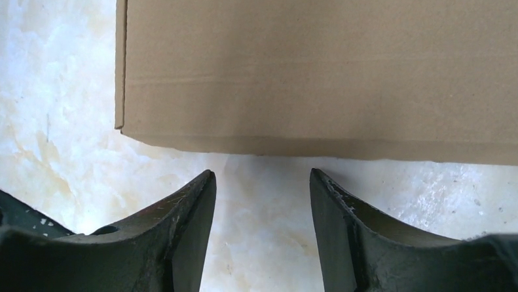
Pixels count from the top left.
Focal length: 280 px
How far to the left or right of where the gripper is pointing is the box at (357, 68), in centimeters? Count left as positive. -4
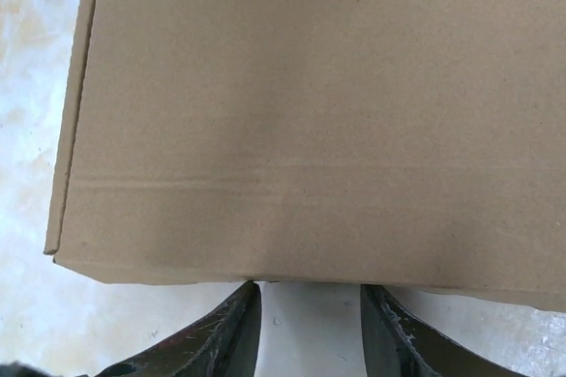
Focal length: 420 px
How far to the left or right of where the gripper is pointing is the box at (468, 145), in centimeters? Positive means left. -4
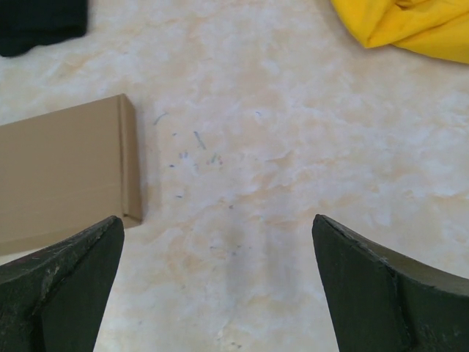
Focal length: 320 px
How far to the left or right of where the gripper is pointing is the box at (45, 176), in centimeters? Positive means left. 17
